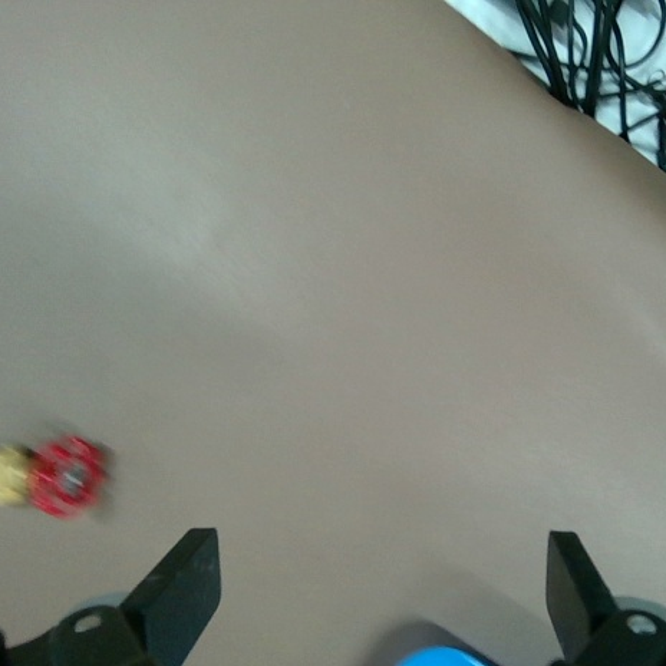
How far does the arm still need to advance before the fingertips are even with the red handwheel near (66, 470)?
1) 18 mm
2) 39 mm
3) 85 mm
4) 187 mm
4) 187 mm

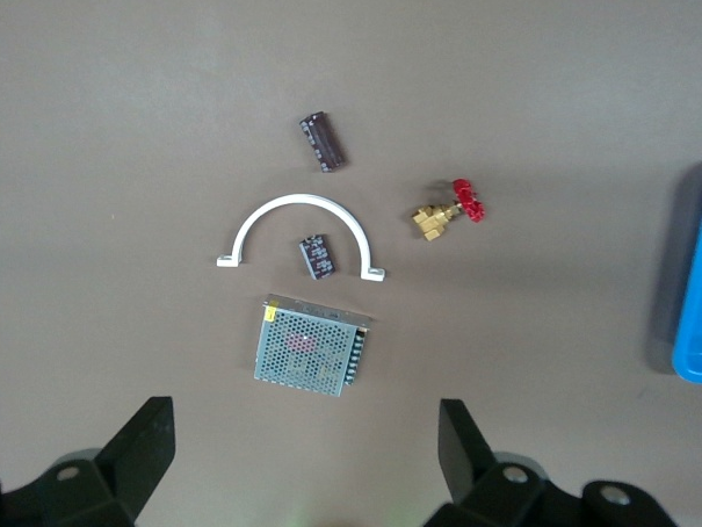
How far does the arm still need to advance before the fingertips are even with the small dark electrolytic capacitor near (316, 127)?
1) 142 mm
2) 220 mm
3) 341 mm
3) 341 mm

